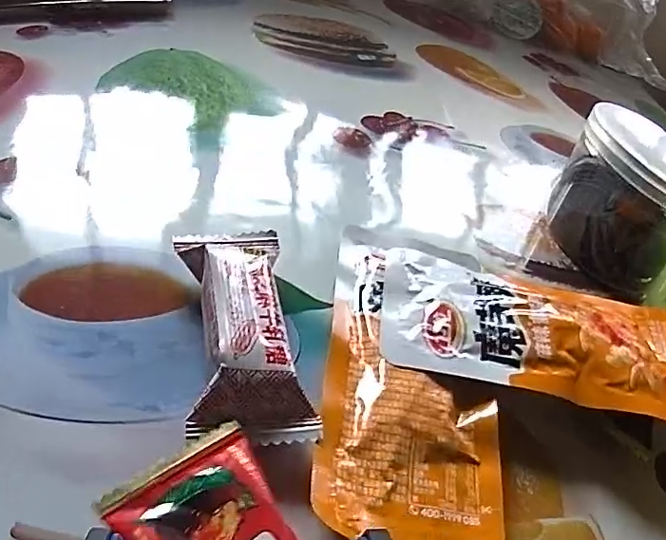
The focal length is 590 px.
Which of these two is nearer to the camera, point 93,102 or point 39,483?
point 39,483

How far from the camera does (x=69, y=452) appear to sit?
0.427 ft

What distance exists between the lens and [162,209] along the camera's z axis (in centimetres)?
20.3

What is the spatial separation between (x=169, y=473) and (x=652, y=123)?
267 millimetres

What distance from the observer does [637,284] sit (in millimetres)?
243

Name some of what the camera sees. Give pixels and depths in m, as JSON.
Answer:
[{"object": "orange packet", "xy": [409, 459], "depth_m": 0.146}, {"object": "orange-and-white packet", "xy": [552, 338], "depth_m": 0.180}, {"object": "dark jar", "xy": [626, 203], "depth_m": 0.225}, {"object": "brown-and-white candy bar", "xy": [248, 321], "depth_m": 0.150}]

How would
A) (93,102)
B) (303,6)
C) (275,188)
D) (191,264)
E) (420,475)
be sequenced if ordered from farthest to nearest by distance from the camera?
(303,6)
(93,102)
(275,188)
(191,264)
(420,475)

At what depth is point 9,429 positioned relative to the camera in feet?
0.424

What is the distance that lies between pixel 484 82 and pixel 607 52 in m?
0.222

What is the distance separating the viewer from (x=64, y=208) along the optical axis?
193 millimetres

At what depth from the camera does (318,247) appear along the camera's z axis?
0.209 m

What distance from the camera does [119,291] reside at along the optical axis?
0.561ft

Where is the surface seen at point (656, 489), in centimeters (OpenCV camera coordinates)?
(11.7, 6.8, 17.3)

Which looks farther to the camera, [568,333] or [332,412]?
[568,333]

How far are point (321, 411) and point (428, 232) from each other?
107 mm

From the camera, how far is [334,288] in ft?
0.644

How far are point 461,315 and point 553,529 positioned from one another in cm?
7.1

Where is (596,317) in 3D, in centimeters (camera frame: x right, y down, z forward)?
(9.3, 1.2, 19.2)
